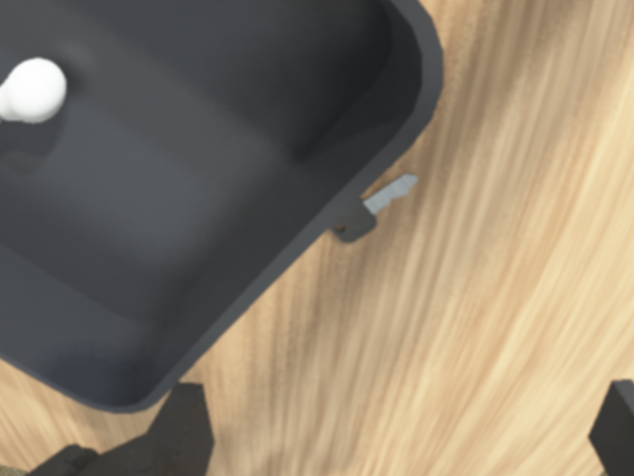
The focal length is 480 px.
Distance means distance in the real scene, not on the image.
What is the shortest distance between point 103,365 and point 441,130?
18.1 centimetres

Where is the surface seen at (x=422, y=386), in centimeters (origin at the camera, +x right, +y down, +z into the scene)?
(6.2, 8.6, 26.3)

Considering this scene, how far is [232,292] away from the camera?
0.519ft

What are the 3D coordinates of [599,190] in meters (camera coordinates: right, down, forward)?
(0.128, -0.024, 0.190)

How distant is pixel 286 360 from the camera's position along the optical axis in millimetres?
250

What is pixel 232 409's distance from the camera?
0.903ft

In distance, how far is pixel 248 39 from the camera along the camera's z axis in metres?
0.158

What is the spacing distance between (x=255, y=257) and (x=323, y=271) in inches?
2.48

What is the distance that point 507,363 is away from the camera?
0.829 ft

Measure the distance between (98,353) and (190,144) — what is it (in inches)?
4.26

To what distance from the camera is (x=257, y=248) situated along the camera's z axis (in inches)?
6.43

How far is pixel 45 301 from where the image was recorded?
20.2 centimetres

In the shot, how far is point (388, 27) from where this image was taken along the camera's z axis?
155 millimetres

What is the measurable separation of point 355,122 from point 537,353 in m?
0.180
